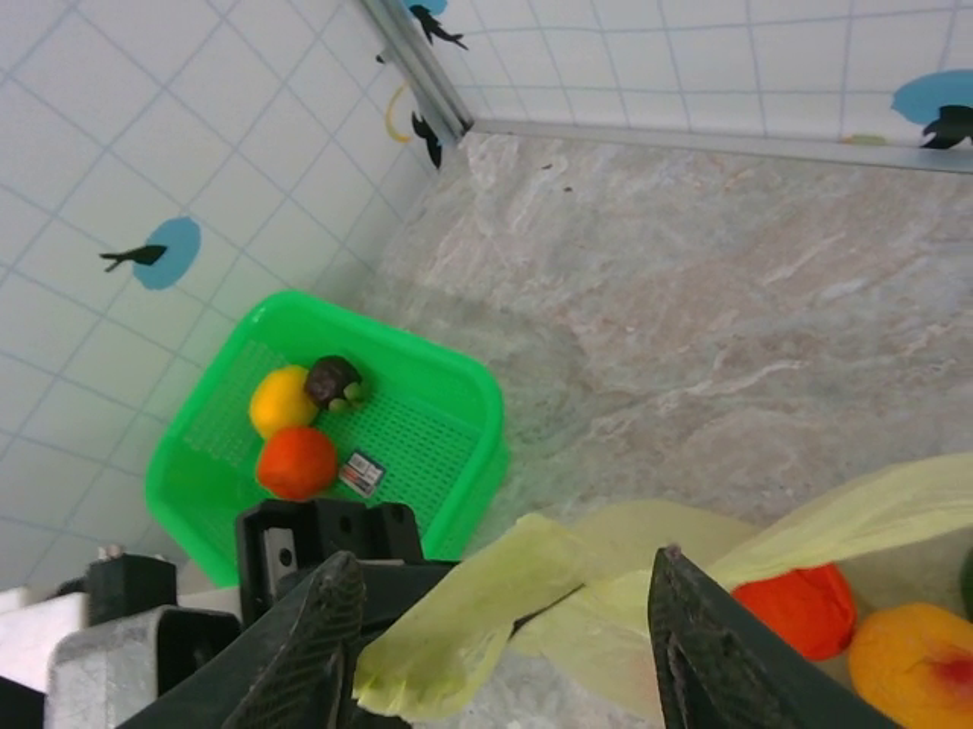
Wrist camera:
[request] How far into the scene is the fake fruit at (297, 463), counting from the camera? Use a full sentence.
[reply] The fake fruit at (297, 463) appears at a camera distance of 22.3 inches.
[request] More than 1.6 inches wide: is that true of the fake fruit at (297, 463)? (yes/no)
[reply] yes
